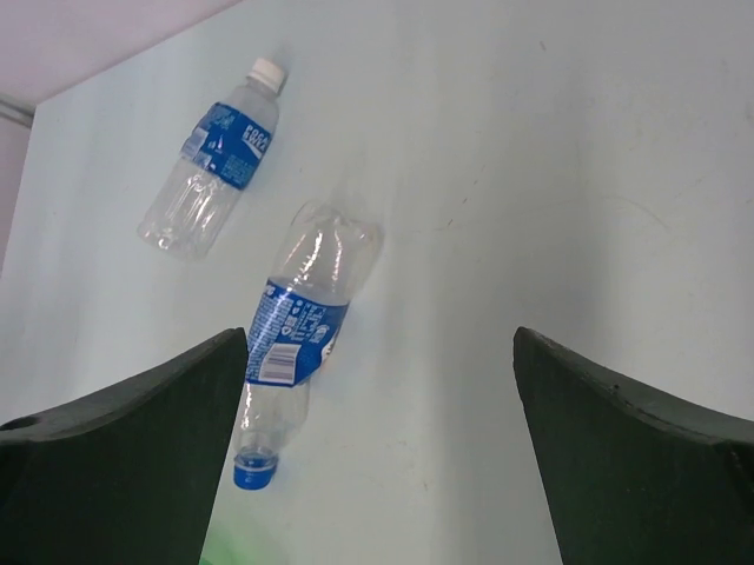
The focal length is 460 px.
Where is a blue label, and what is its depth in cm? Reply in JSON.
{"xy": [229, 144], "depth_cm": 42.7}
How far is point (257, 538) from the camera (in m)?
0.38
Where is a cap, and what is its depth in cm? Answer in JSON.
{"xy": [265, 71], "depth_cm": 44.2}
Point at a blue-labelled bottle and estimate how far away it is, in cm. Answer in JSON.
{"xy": [328, 253], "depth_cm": 33.1}
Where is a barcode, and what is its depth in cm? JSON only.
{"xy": [278, 365], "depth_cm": 34.1}
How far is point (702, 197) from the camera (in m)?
0.26
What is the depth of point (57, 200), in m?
0.66
